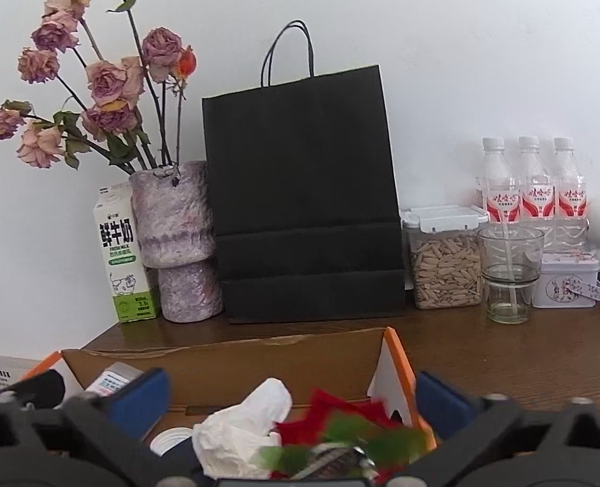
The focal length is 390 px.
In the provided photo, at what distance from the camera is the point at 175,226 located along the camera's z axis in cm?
55.0

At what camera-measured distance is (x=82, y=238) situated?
0.735 metres

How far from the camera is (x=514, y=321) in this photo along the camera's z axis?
16.89 inches

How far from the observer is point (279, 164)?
1.699 feet

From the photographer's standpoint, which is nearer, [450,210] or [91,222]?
[450,210]

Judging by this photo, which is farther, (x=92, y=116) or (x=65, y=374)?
(x=92, y=116)

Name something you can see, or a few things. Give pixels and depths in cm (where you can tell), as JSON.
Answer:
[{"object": "table", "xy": [529, 373], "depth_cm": 32.0}, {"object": "glass", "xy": [509, 273]}, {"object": "crumpled tissue", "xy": [245, 426], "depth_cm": 17.9}, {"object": "seed jar", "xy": [444, 262], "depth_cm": 49.6}]

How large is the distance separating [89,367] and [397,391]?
11.74 inches

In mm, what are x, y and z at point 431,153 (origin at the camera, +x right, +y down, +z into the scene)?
(202, -142, 573)

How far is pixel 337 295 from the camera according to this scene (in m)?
0.525

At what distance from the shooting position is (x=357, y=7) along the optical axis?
21.42 inches

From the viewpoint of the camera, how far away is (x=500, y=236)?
45.8 centimetres

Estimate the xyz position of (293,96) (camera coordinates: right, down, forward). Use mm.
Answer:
(-9, -198, 501)

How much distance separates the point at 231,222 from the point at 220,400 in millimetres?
269

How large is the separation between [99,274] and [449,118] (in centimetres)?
72.2

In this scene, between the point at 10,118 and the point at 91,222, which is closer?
the point at 10,118

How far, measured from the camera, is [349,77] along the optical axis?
18.41 inches

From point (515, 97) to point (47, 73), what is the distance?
2.383 feet
